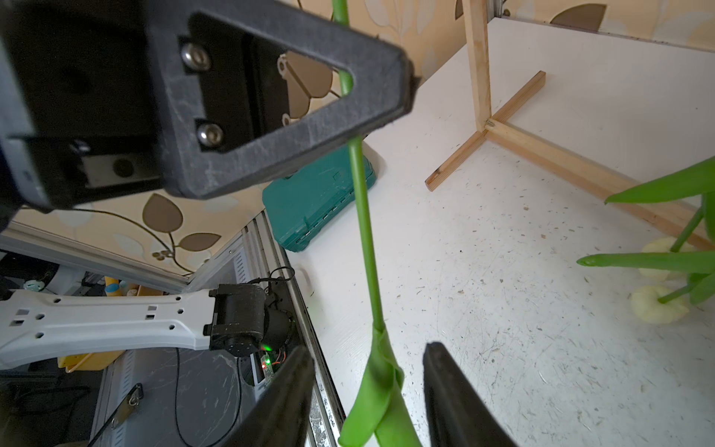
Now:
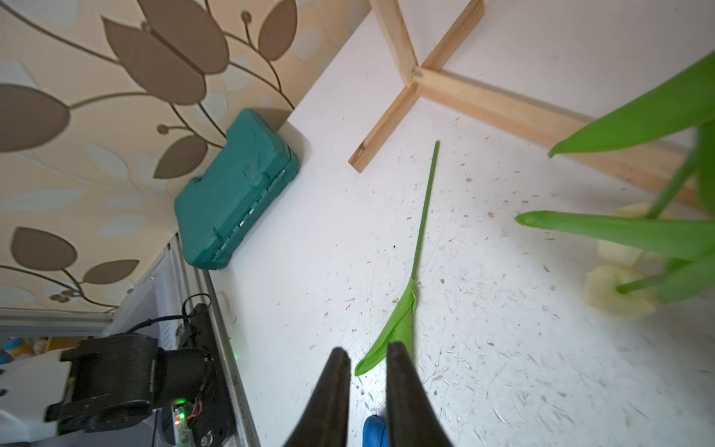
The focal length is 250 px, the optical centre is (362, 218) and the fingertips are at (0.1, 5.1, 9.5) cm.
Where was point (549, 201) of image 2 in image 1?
[591, 232]
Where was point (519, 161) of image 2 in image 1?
[568, 200]
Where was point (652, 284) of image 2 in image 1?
[682, 293]
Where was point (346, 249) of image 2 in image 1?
[417, 248]
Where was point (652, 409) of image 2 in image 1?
[660, 381]
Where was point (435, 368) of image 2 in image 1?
[493, 343]
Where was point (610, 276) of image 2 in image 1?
[652, 292]
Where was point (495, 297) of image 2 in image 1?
[544, 296]
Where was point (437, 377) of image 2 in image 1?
[494, 349]
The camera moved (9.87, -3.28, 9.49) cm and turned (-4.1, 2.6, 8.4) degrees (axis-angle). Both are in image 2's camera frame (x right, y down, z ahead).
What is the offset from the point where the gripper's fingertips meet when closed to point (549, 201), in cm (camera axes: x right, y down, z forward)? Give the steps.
In image 1: (591, 232)
Lens distortion: small
With the camera's turn undone = (591, 232) rotated by (4.1, -2.6, -8.4) degrees = (570, 182)
Parallax in x = 570 - 549 = 21 px
Pixels from centre = 570 - 362 = 208 px
Depth = (focal length · move right - pixels from centre · move ahead) / parallax = (250 · 9.87 - 208 · 9.49) / 21 = (2467.5 - 1973.92) / 21 = 493.58 / 21 = 23.5 cm
Right of the camera = (x - centre x) · depth / focal length = (549 - 362) · 23.5 / 250 = 17.6 cm
Down from the camera = (y - centre y) · depth / focal length = (201 - 218) · 23.5 / 250 = -1.6 cm
From the fingertips = (right, down, depth) - fingertips = (17.6, -1.6, 23.5) - (0.1, 5.1, 9.5) = (17.5, -6.7, 14.0) cm
Between the fingers? no
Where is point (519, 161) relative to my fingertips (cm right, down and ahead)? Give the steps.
In image 1: (568, 200)
Lens distortion: small
With the camera's turn undone = (568, 200) rotated by (4.1, -2.6, -8.4) degrees = (546, 154)
Parallax in x = 546 - 519 = 27 px
Pixels from centre = 546 - 362 = 184 px
Depth = (focal length · move right - pixels from centre · move ahead) / parallax = (250 · 9.87 - 184 · 9.49) / 27 = (2467.5 - 1746.16) / 27 = 721.34 / 27 = 26.7 cm
Right of the camera ≈ 16.7 cm
Down from the camera ≈ -5.6 cm
From the fingertips = (right, down, depth) - fingertips = (16.7, -5.6, 26.7) - (0.1, 5.1, 9.5) = (16.6, -10.7, 17.2) cm
Between the fingers? no
